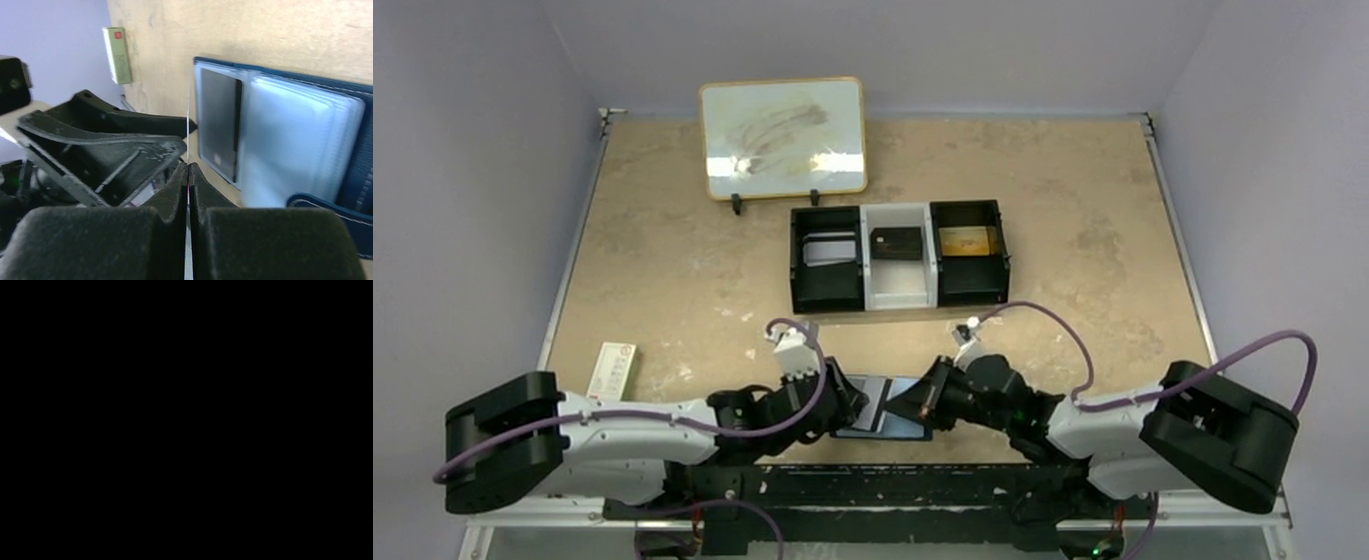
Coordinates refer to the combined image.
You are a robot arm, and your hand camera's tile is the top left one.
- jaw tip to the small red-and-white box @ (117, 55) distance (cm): 40.5
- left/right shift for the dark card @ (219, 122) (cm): right by 2.4
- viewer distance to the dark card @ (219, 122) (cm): 18.7
